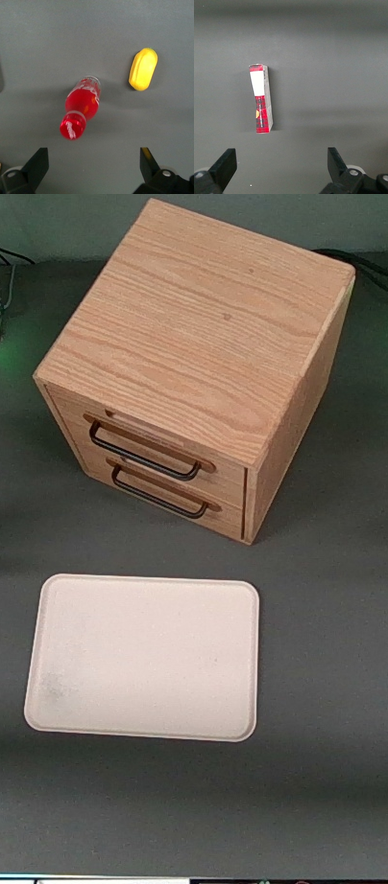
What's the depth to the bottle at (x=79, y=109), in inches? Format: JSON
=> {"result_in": 7.7}
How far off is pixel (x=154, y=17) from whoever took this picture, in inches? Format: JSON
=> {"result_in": 11.6}
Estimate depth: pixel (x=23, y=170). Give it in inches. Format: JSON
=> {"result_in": 4.3}
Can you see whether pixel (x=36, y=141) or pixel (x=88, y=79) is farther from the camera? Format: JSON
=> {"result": "pixel (x=36, y=141)"}
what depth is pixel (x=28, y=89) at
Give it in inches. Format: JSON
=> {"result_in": 13.9}
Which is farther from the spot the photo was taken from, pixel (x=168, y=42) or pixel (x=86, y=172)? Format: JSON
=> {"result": "pixel (x=86, y=172)"}
